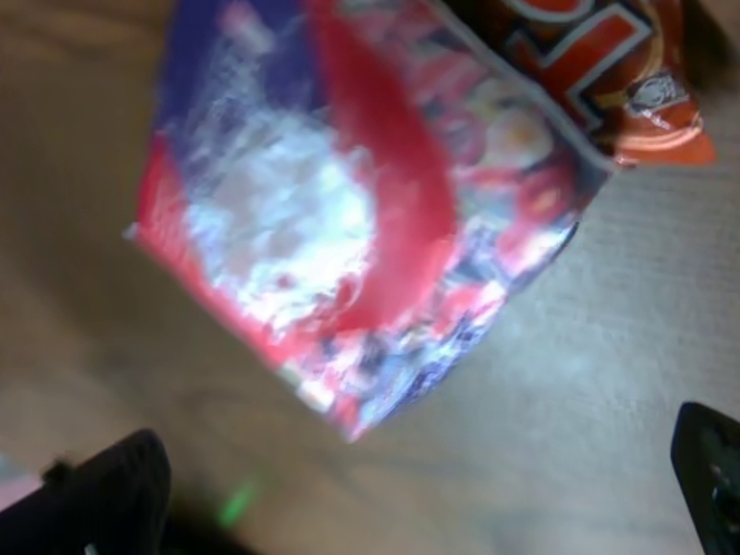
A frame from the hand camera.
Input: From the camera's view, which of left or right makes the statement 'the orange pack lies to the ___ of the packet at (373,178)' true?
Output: right
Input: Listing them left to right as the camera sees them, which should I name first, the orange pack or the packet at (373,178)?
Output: the packet
